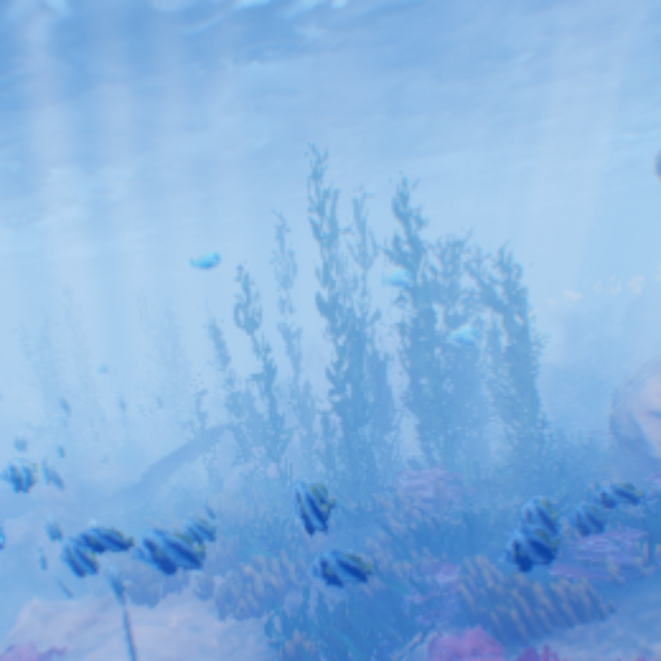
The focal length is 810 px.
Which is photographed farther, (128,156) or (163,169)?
(163,169)

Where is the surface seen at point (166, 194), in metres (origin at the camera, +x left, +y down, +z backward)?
(7.95, -6.22, -40.06)

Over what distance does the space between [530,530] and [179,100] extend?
69.5ft

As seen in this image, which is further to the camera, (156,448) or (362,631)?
(156,448)

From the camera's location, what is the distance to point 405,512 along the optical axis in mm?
15534

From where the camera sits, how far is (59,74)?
22.4m

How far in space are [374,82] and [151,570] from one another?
18.4 m

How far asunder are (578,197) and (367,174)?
32.2m

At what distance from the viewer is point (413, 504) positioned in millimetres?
15323

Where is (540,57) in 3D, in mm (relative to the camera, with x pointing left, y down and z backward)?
(-6814, -8701, -28663)

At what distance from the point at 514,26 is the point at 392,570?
17.6 metres

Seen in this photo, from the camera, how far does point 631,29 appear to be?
27.4 meters

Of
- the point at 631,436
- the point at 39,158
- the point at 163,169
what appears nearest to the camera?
the point at 631,436

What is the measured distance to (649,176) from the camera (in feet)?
213

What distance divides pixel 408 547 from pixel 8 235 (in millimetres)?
35669

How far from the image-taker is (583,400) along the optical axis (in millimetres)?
29632

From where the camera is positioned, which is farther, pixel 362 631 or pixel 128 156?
pixel 128 156

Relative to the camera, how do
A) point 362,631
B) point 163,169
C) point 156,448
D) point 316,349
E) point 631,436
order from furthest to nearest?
point 316,349, point 156,448, point 163,169, point 631,436, point 362,631

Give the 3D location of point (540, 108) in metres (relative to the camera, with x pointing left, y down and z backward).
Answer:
(-8.61, -8.90, -35.90)

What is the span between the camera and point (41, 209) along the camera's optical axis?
3854 cm

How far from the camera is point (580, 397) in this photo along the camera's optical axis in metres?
29.3

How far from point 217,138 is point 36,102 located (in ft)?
27.9

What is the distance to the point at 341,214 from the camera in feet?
187
